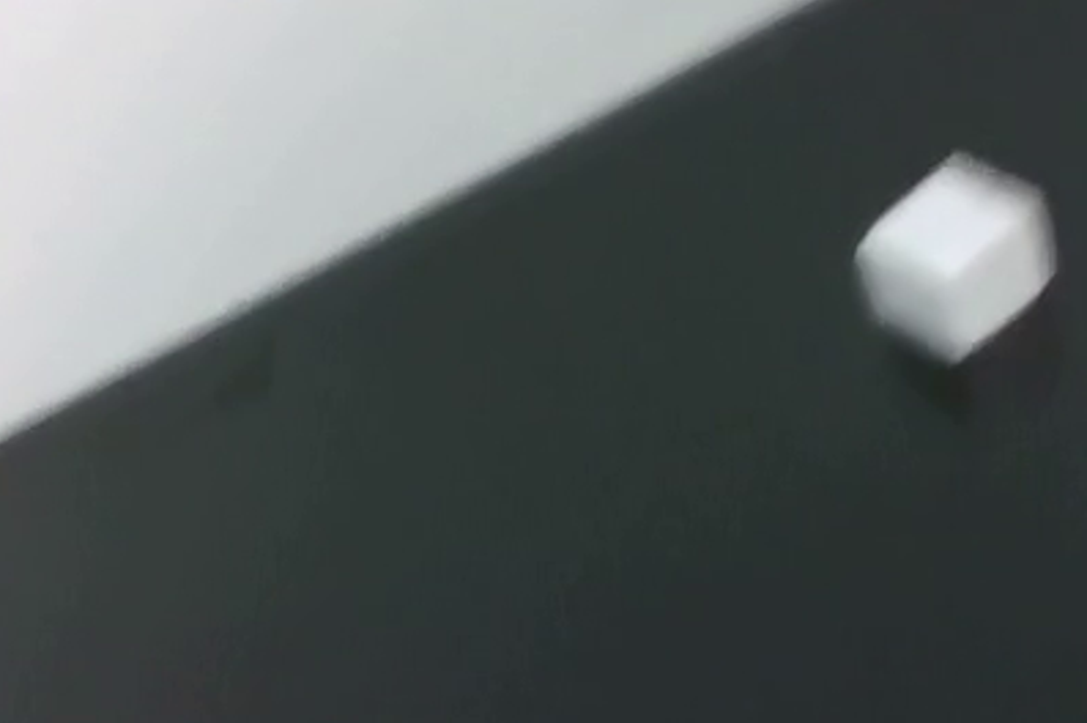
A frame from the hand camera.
grip width for the white cube: 1.8in
